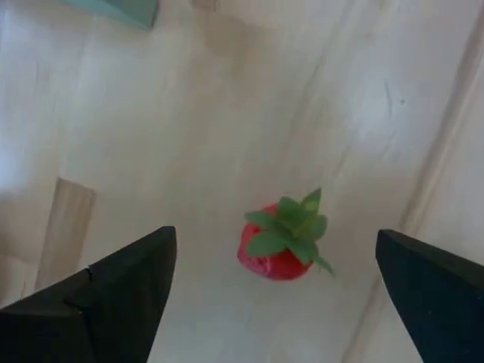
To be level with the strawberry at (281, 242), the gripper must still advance 0.01 metres.
